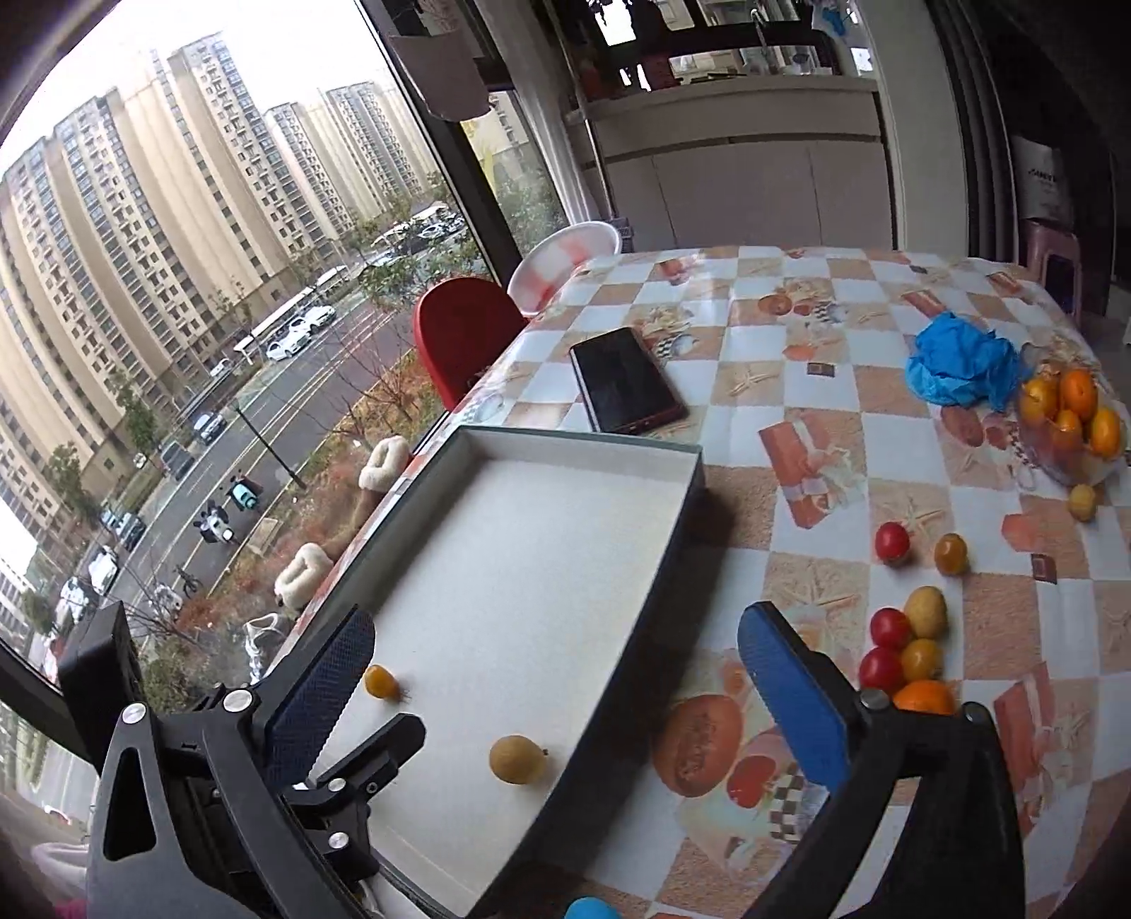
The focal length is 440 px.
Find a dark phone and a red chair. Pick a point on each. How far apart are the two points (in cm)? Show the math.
Dark phone: at (626, 380), depth ≈ 37.9 cm
Red chair: at (464, 333), depth ≈ 99.9 cm
Difference in the image plane ≈ 39.5 cm
Depth difference = 99.9 − 37.9 = 62.0 cm
Straight-line distance = √(difference in the image plane² + depth difference²) = √(39.5² + 62.0²) = 73.5 cm
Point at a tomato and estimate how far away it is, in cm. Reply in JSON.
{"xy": [382, 683], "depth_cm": 23.6}
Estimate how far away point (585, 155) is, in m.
1.294
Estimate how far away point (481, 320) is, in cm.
102.8
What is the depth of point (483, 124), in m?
1.208
